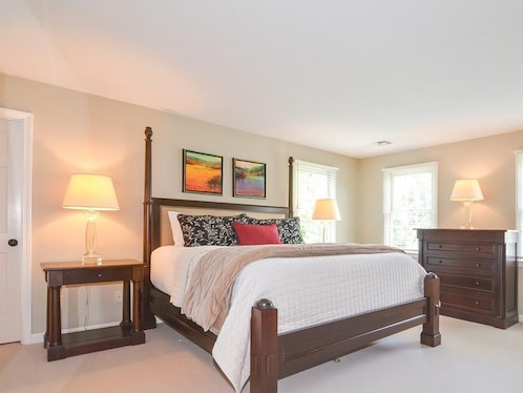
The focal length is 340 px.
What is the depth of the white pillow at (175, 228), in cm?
360.7
